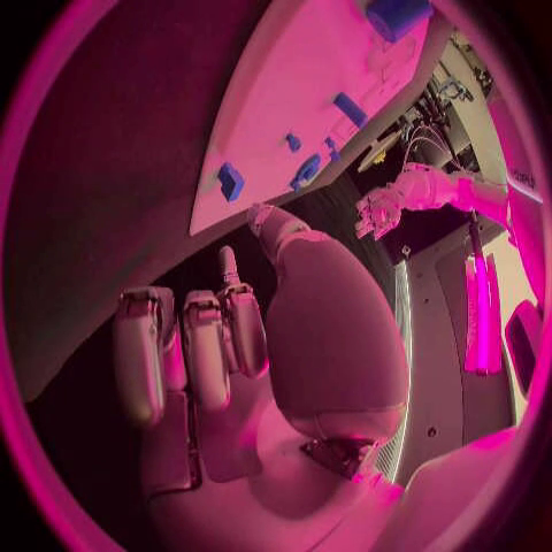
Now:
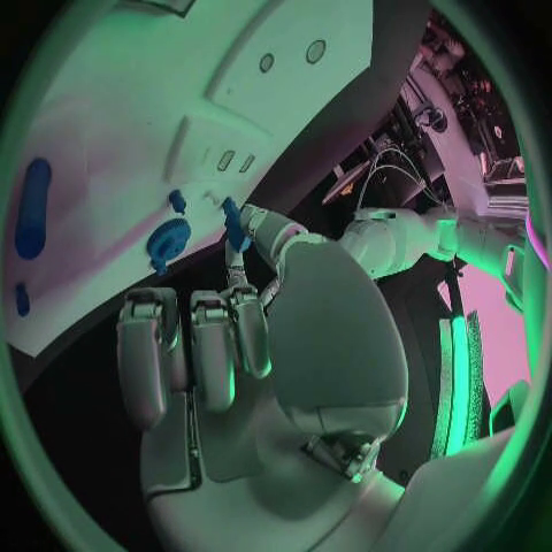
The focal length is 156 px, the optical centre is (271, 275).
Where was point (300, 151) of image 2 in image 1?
[368, 126]
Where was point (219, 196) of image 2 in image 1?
[332, 144]
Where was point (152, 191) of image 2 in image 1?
[325, 134]
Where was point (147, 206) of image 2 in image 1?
[318, 141]
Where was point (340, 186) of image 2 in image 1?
[374, 155]
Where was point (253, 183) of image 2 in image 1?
[344, 144]
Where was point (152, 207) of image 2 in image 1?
[318, 142]
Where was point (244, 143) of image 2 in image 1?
hidden
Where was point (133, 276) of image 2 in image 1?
[276, 191]
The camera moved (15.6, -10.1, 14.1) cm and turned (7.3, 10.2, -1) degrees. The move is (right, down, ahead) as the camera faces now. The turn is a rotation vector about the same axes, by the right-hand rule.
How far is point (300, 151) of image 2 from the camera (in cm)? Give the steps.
In image 1: (368, 126)
Lens distortion: too large to triangulate
Estimated depth ≈ 24.0 cm
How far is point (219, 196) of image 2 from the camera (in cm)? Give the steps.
In image 1: (332, 144)
Lens distortion: too large to triangulate
Estimated depth ≈ 19.5 cm
